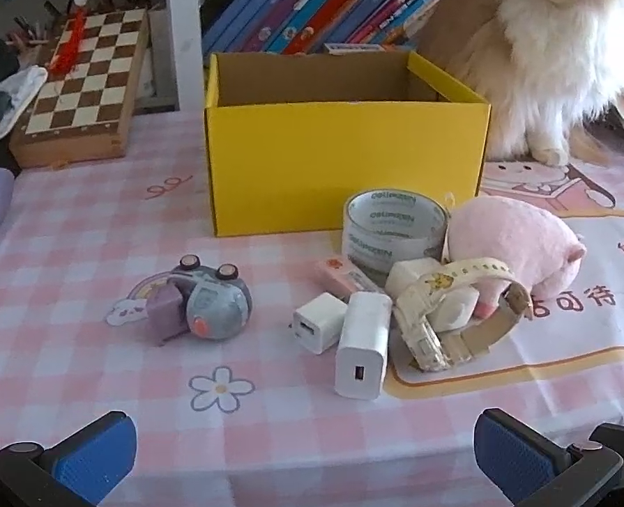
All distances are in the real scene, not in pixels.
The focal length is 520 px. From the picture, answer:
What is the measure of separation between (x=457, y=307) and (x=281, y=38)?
0.594 m

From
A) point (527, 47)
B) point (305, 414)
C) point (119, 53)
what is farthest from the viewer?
point (119, 53)

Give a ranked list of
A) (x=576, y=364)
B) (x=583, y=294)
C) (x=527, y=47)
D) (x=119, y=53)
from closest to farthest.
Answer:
1. (x=576, y=364)
2. (x=583, y=294)
3. (x=527, y=47)
4. (x=119, y=53)

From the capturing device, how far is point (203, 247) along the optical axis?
43.4cm

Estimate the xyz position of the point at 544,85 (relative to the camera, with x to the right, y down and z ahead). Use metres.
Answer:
(0.258, -0.191, 0.520)

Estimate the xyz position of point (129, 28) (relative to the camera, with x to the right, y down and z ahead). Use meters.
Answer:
(-0.259, -0.327, 0.666)

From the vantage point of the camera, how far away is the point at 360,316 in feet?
0.983

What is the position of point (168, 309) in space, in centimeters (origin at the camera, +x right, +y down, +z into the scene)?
(-9.2, 3.5, 32.3)

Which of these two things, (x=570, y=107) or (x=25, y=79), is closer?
(x=570, y=107)

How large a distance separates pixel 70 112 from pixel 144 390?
0.422 m

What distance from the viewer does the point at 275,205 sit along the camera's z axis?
17.10 inches

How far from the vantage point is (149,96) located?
78.4 cm

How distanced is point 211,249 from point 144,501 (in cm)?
22.2

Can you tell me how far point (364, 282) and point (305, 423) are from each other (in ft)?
0.394

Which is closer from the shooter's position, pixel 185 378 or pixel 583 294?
pixel 185 378

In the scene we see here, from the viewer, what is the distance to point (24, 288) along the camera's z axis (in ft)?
1.256

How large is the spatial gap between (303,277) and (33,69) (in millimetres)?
495

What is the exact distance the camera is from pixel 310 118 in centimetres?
39.6

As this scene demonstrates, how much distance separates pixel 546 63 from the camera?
0.501 metres

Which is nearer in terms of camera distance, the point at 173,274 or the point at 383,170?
the point at 173,274

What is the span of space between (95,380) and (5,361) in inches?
3.05

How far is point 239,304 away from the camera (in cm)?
33.0

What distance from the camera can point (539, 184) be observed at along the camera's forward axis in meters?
0.557
